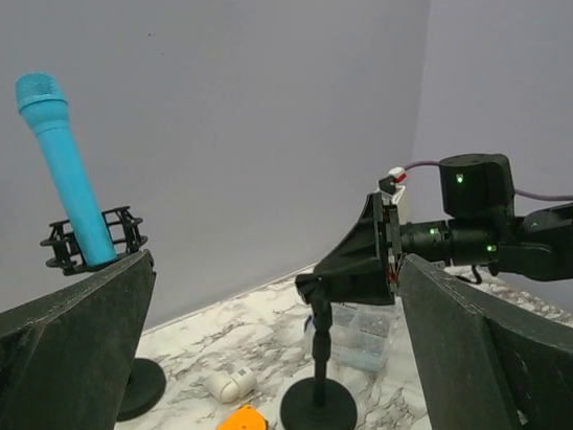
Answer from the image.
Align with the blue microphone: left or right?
left
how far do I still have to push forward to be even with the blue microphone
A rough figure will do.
~0.28m
